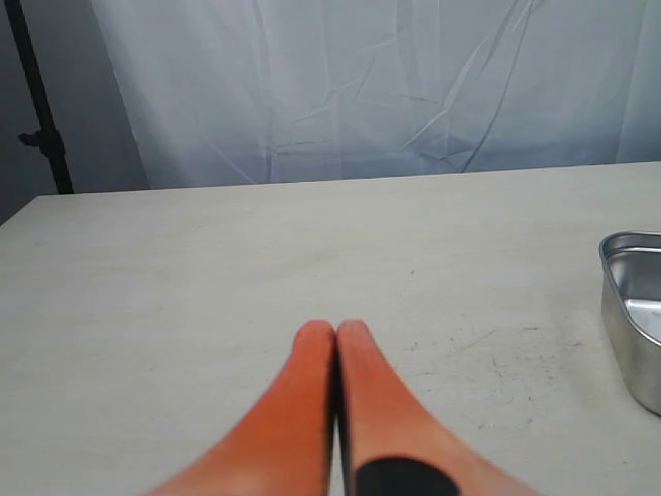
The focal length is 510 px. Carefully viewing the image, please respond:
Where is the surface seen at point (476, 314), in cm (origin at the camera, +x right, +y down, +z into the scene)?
(12.6, 7.7, 43.5)

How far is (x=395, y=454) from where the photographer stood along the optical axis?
0.220 feet

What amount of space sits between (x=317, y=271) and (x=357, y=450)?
444 mm

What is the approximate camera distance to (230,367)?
40.1cm

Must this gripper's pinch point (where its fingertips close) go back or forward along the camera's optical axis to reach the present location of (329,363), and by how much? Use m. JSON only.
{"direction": "back", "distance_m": 0.024}

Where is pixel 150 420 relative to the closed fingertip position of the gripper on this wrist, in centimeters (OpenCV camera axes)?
(-12.7, 10.5, 24.0)

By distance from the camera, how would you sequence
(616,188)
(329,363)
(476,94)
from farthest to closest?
(476,94), (616,188), (329,363)

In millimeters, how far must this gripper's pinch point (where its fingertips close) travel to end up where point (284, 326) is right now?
327

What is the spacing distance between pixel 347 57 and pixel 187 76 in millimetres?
219

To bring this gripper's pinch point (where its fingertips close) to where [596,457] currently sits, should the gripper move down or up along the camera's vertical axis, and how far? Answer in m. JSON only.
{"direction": "down", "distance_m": 0.108}

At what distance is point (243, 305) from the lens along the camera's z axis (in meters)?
0.47

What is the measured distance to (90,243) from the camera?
23.62 inches

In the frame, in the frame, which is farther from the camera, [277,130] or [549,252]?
[277,130]

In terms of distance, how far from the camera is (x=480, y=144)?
739mm

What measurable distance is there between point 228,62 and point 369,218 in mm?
290

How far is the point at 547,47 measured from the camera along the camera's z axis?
0.67 m

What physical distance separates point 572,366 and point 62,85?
703mm

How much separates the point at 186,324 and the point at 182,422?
4.32 inches

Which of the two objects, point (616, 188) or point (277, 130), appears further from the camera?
point (277, 130)

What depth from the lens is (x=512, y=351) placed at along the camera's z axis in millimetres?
394

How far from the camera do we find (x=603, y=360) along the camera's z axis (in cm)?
37.9

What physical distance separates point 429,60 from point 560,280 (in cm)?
35.3

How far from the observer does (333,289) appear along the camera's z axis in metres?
0.48

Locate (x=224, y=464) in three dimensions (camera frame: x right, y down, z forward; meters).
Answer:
(-0.013, 0.030, 0.064)

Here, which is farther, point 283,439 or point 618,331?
point 618,331

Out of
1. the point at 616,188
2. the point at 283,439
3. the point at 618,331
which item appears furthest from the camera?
the point at 616,188

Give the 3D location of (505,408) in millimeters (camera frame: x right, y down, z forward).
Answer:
(120, 124, 347)
